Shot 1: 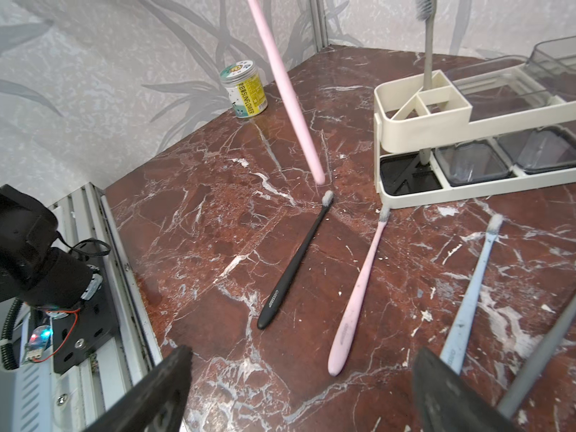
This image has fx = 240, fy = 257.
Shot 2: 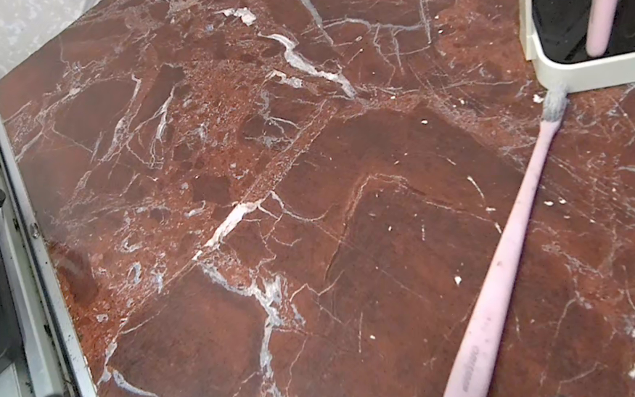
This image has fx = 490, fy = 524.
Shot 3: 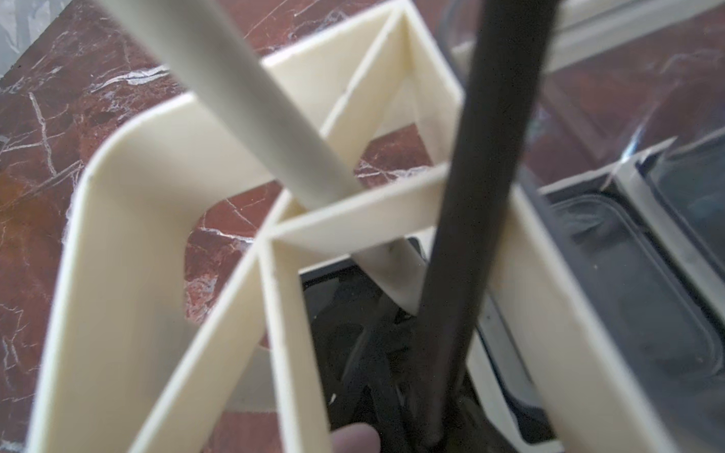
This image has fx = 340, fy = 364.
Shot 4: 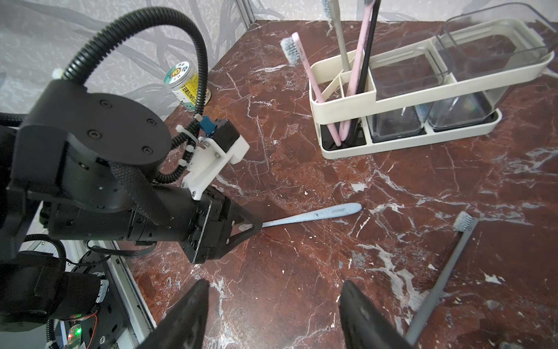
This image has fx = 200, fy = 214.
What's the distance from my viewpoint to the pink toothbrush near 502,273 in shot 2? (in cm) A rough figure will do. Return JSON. {"estimate_cm": 23}
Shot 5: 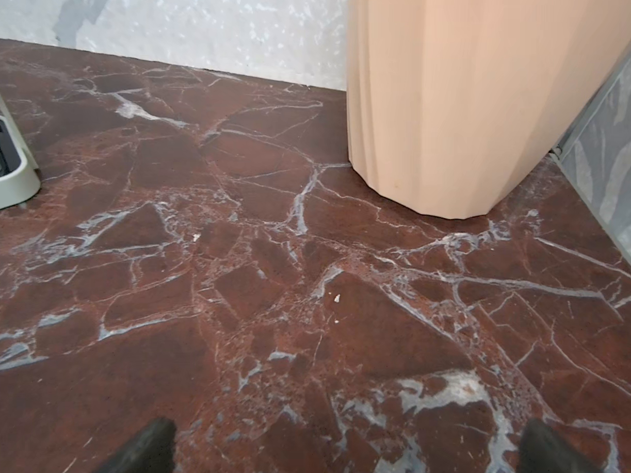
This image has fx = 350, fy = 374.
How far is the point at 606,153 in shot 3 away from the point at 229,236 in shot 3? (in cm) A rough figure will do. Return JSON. {"estimate_cm": 19}
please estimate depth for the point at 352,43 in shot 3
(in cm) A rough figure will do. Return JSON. {"estimate_cm": 7}
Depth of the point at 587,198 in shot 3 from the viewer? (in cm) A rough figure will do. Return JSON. {"estimate_cm": 15}
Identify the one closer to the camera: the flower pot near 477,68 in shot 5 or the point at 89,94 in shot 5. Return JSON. {"estimate": "flower pot near 477,68 in shot 5"}
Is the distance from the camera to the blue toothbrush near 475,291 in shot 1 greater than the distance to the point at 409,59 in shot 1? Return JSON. {"estimate": false}
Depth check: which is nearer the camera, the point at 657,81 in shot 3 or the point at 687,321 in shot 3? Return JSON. {"estimate": "point at 687,321 in shot 3"}
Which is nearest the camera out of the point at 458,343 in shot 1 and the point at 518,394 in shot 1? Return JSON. {"estimate": "point at 518,394 in shot 1"}
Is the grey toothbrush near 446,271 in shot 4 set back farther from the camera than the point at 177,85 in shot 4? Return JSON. {"estimate": false}
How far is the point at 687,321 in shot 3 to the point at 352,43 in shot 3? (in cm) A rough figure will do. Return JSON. {"estimate_cm": 13}
